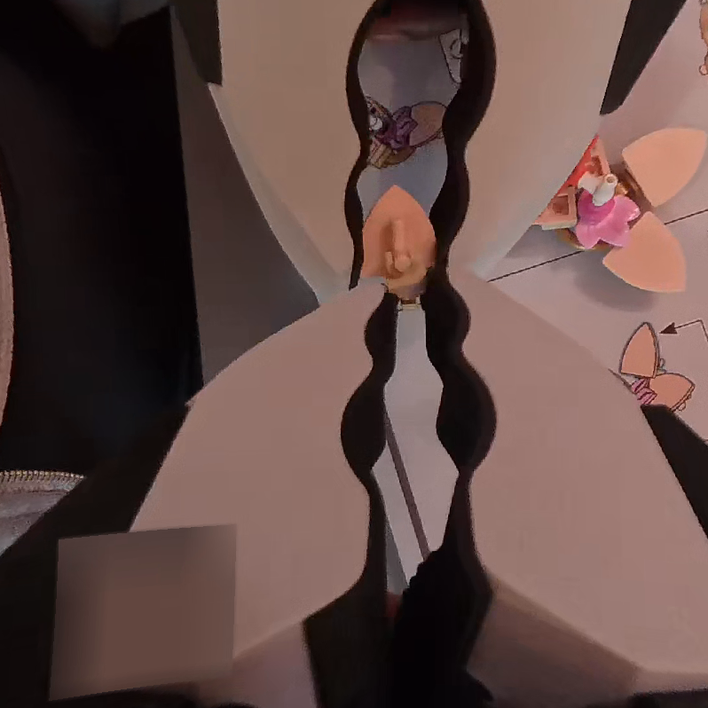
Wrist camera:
Depth comparison between the spot at pixel <547, 66> and the spot at pixel <27, 121>: which is farther? Use a full sentence. Between the spot at pixel <547, 66> and the spot at pixel <27, 121>, the one lying at greater depth is the spot at pixel <27, 121>.
checking depth order, the petal at <401, 232> or the spot at pixel <608, 247> nearer the camera? Use a full sentence. Comparing the petal at <401, 232> with the spot at pixel <608, 247>, the nearer to the camera is the petal at <401, 232>.
Need to know if the spot at pixel <263, 496> is further from the camera than the spot at pixel <671, 213>. Write 1 for yes and 0 for no. 0
Quick one: depth of the spot at pixel <491, 349>? Use cm. Use a full sentence. The distance between the camera and the spot at pixel <491, 349> comes out to 10.4 cm.
does the camera sit more than 20 cm from the spot at pixel <366, 380>
Write 1 for yes and 0 for no. 0
Now find how far the spot at pixel <366, 380> is from the spot at pixel <608, 247>. Use cm. Use a full sentence. The distance from the spot at pixel <608, 247> to the spot at pixel <366, 380> is 9.3 cm.
